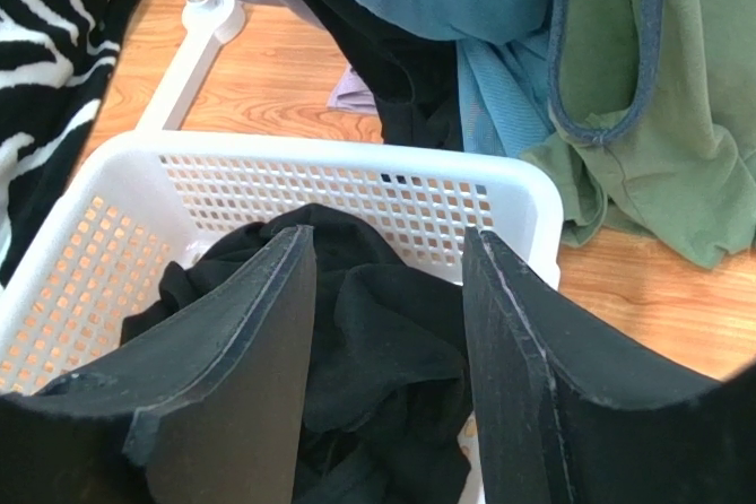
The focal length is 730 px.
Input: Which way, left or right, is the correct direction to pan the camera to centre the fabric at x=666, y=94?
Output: right
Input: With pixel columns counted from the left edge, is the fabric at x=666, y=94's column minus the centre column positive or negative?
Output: positive
